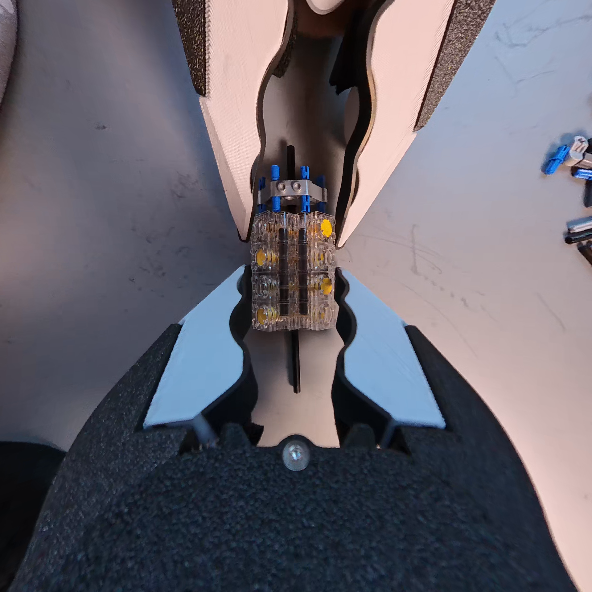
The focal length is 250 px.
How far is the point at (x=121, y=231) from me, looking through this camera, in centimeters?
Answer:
I'd estimate 16.3 centimeters.
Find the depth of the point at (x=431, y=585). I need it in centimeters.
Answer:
I'd say 3.7 centimeters.
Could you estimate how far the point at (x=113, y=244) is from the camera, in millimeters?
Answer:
I'd say 164 millimeters.
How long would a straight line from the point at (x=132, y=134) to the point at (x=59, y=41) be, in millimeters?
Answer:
I'd say 74 millimeters.
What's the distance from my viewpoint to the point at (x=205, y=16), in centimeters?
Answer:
That's 7.8 centimeters.
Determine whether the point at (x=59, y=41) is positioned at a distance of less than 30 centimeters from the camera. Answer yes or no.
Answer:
yes
